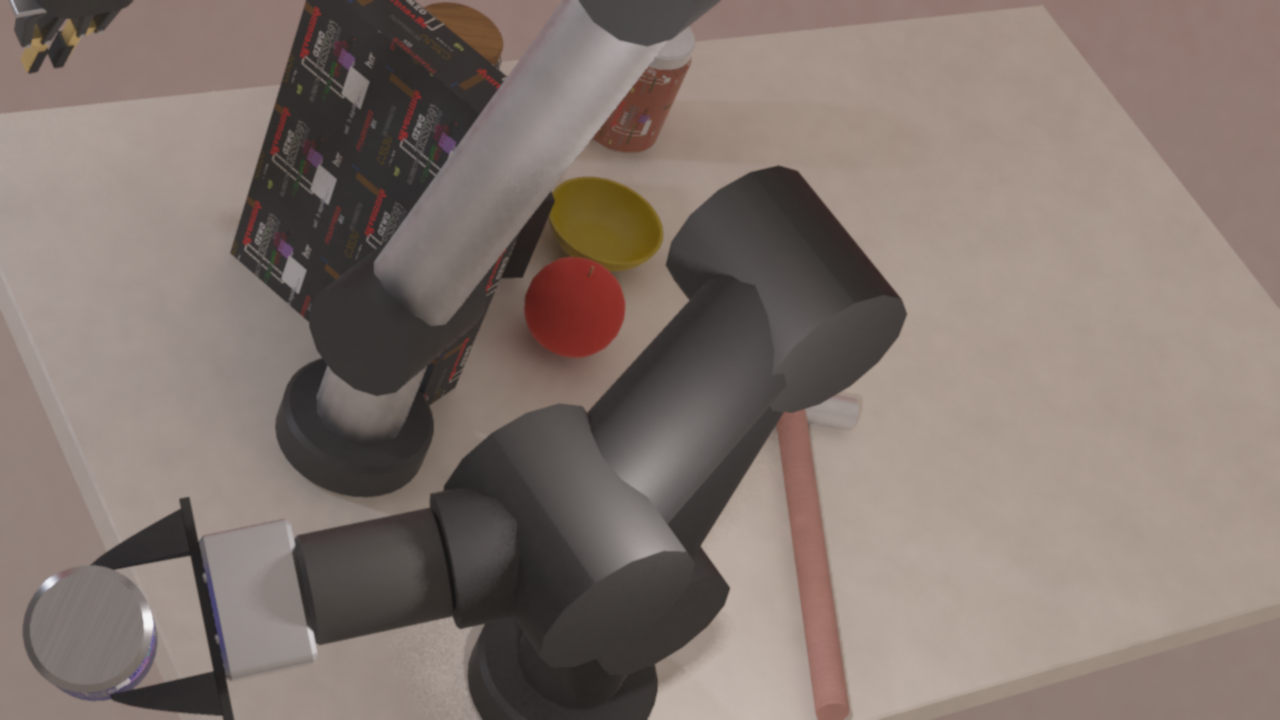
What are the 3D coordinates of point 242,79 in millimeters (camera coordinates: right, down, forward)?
(-544, -384, 3463)

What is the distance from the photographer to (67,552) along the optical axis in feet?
9.353

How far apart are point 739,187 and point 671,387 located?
0.140 meters

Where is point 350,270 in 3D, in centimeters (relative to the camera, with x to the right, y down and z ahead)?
(-20.2, -6.2, 176.4)

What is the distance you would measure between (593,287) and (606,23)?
501 mm

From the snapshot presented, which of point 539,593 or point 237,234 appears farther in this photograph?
point 237,234

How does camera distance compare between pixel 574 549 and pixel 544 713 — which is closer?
pixel 574 549

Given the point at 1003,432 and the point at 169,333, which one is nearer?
the point at 169,333

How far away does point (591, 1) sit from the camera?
1.491 m

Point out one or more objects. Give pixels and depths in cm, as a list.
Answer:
- can (90,632): 130.9 cm
- hammer (815,550): 193.0 cm

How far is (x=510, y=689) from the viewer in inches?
68.44

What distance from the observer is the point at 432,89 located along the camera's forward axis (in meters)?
1.754

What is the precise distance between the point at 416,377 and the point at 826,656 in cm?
36.6

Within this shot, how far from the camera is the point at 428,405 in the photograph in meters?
1.891

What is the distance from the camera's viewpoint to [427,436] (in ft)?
6.126

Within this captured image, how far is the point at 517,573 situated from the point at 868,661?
1.943ft

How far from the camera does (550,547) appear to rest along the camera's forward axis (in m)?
1.366

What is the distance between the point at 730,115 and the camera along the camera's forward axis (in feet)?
7.509
